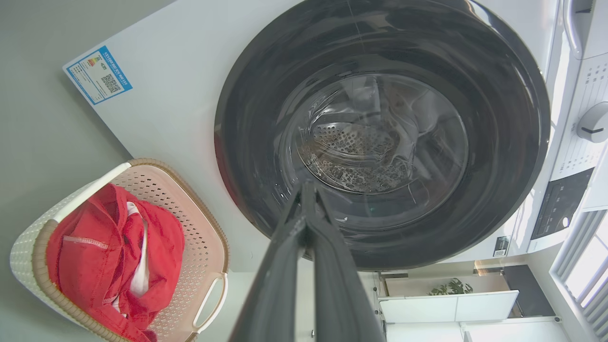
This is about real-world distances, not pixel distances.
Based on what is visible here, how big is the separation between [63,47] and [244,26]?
35.4 cm

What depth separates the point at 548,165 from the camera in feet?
1.17

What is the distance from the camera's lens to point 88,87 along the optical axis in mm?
390

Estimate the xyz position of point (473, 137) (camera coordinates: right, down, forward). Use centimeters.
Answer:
(22.8, -6.0, 30.6)

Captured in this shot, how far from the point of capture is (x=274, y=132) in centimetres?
37.8

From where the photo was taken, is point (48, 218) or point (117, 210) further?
point (117, 210)

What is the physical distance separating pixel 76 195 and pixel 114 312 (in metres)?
0.17

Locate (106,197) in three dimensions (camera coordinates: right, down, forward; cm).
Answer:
(-30.6, 2.5, 35.0)

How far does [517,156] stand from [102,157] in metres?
0.69

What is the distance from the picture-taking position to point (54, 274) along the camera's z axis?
29.4 cm

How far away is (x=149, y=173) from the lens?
38.3 centimetres

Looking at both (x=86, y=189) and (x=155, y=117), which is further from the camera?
(x=155, y=117)

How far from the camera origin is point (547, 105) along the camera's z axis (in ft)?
0.83

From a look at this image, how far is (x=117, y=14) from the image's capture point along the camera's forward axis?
1.119ft

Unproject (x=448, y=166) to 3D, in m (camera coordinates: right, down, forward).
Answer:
(0.224, -0.022, 0.356)

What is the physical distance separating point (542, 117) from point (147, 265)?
0.60 meters

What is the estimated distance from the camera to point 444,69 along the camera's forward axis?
0.27 m

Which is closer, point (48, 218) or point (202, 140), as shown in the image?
point (48, 218)

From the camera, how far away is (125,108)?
0.40m

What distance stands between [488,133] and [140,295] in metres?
0.57

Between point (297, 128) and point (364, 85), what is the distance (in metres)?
0.13
